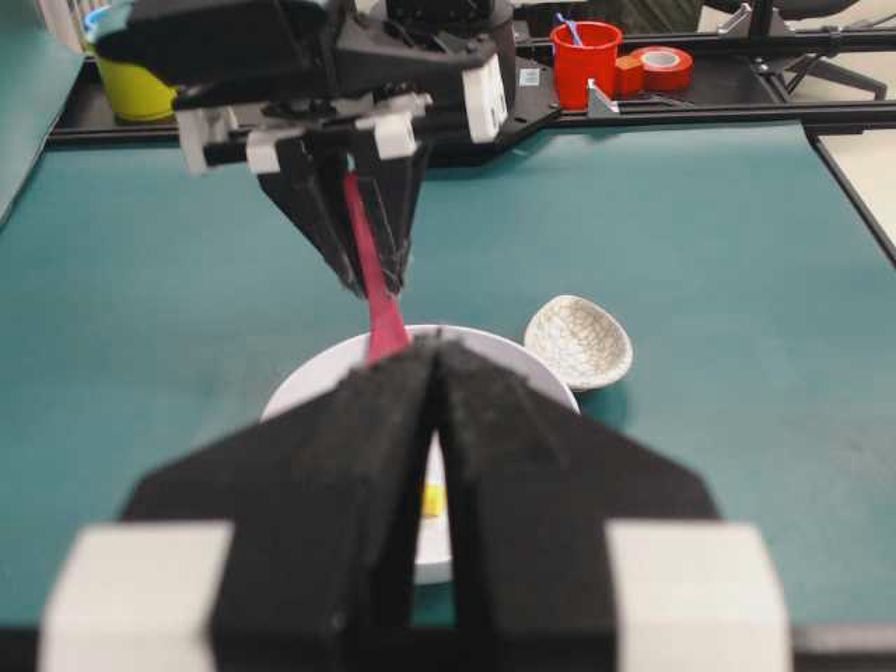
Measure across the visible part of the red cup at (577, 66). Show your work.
Actual size ≈ 5.4 cm
Edges: (553, 66), (615, 66)
Size in the image = 615 − 553 = 62 px
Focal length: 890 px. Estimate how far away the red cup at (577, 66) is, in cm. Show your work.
Distance = focal length × actual size ÷ size in the image = 890 × 5.4 ÷ 62 = 77.5 cm
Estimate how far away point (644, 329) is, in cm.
54.3
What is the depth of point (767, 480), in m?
0.448
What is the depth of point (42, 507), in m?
0.454
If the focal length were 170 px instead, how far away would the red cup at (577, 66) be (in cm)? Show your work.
Distance = focal length × actual size ÷ size in the image = 170 × 5.4 ÷ 62 = 14.8 cm
